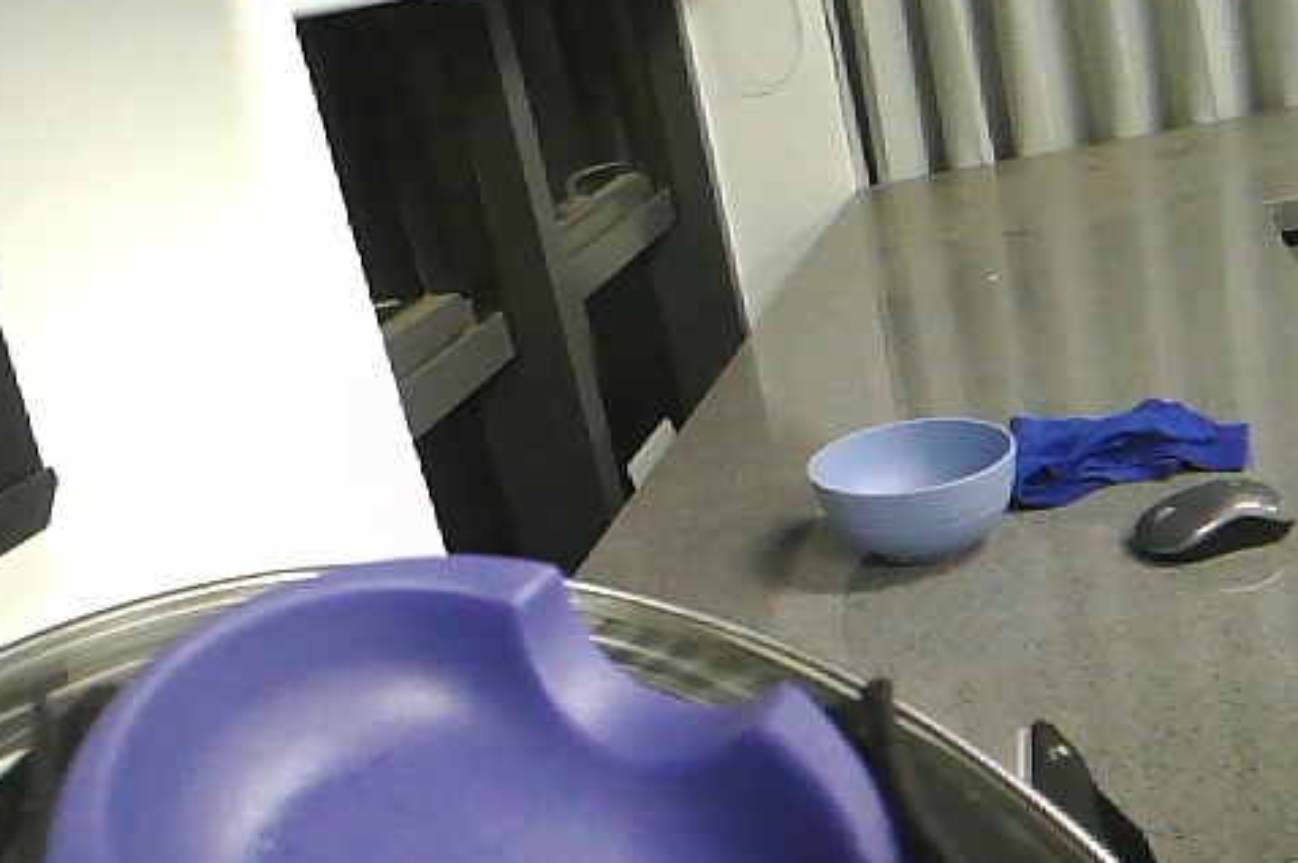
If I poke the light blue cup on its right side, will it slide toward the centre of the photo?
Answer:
yes
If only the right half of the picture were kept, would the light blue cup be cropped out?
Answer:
no
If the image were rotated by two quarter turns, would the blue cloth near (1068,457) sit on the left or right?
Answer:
left
